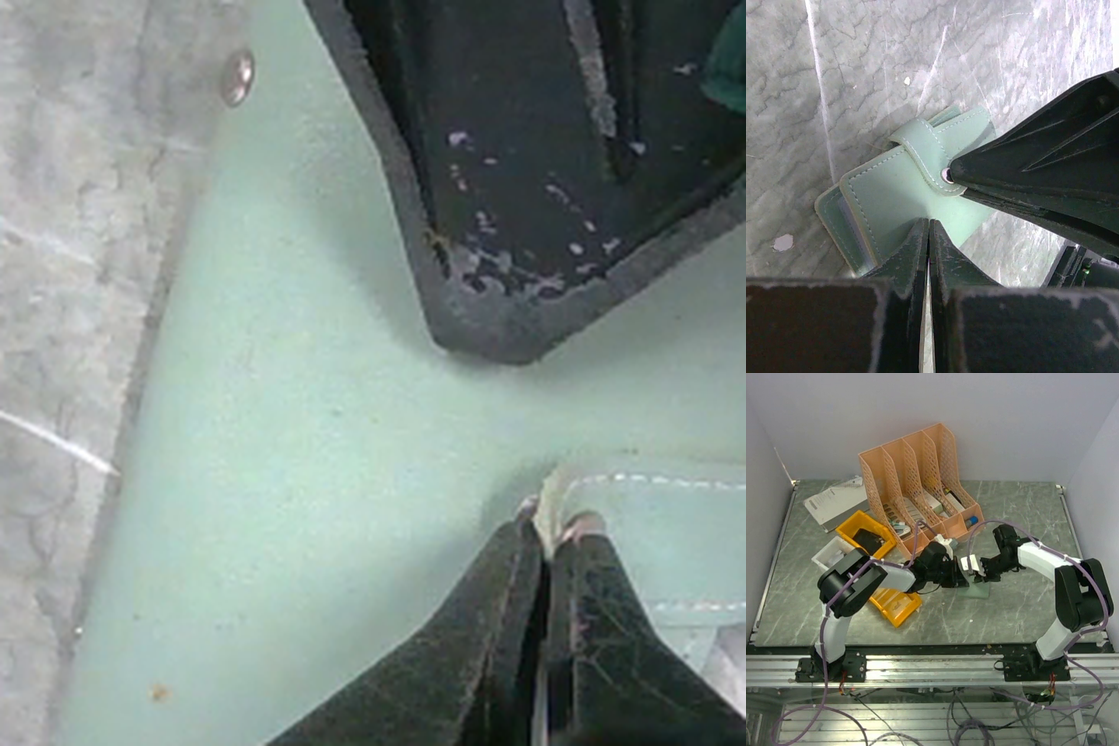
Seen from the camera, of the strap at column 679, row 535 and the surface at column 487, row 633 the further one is the strap at column 679, row 535.
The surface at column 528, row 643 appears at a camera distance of 10.9 cm.
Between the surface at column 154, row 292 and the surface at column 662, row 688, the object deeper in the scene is the surface at column 154, row 292.
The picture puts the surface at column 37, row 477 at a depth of 17.3 cm.
